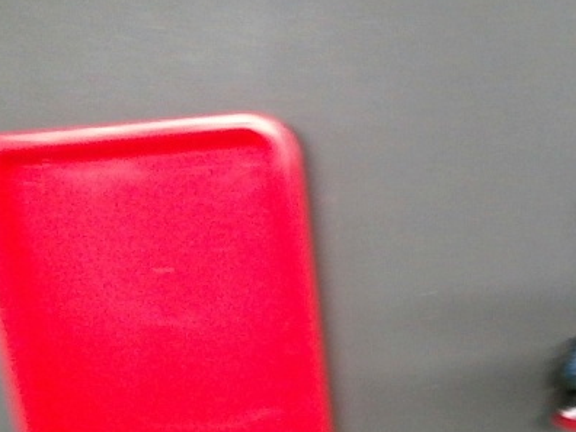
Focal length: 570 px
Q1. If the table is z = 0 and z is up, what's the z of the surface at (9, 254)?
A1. ~1.7 centimetres

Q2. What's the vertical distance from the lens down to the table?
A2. ~47.4 centimetres

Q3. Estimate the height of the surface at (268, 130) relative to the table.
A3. ~1.8 centimetres

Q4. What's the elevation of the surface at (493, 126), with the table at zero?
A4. ~0.0 centimetres

